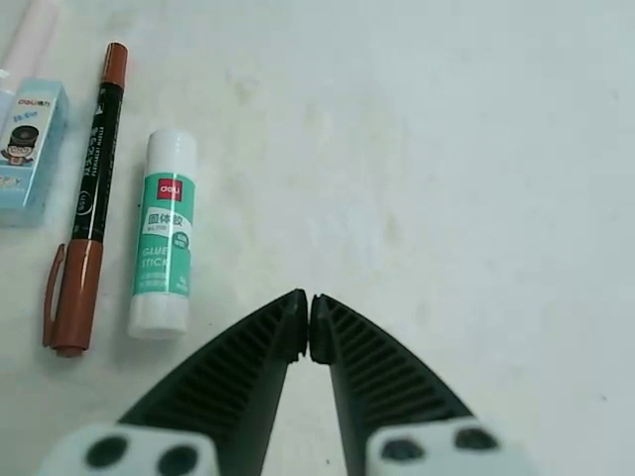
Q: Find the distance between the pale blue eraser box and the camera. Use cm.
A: 17.5 centimeters
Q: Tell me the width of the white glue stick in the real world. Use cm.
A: 2.0 centimeters
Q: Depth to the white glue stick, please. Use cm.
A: 16.8 centimeters
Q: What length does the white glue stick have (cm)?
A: 8.5 centimeters
